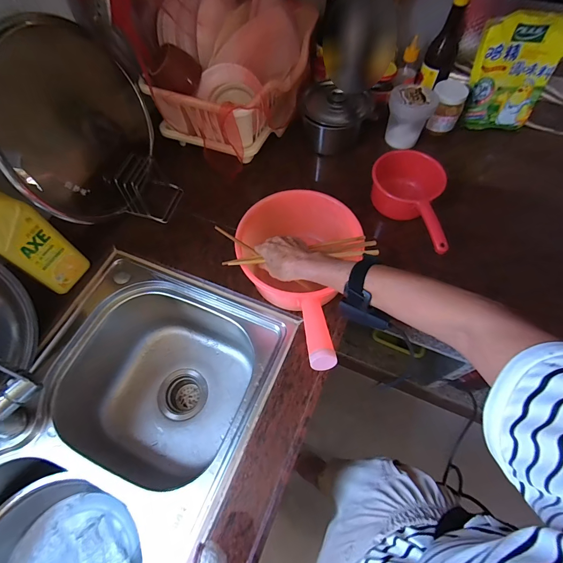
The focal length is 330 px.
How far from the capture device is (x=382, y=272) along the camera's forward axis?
1.252 feet

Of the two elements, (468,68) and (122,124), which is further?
(468,68)

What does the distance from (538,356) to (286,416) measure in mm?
376

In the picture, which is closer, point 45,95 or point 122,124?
point 45,95

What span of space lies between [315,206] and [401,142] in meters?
0.366

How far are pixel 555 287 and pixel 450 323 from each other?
501 mm

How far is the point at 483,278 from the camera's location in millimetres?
647

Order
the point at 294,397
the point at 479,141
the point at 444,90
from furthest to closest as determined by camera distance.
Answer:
1. the point at 479,141
2. the point at 444,90
3. the point at 294,397

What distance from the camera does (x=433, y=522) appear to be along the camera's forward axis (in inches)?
13.74

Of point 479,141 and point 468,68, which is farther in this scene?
point 479,141

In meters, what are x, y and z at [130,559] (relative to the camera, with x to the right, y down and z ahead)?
(-0.275, 0.505, 0.595)

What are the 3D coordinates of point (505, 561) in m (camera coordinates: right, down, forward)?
(0.127, 0.159, 0.186)

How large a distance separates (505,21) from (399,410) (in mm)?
1250

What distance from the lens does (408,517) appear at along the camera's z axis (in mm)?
361

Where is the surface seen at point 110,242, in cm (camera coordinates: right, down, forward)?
(-36.1, -8.3, 69.3)

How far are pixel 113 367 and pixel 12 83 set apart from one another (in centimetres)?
60.9

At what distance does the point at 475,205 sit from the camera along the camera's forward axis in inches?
27.60

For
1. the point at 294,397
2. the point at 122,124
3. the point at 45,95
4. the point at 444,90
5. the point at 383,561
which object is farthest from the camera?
the point at 444,90

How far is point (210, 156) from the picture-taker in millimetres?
741

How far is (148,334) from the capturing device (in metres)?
0.783

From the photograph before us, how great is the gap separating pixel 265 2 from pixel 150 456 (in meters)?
0.958

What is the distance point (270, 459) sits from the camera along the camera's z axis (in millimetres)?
498

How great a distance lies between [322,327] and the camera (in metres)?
0.467
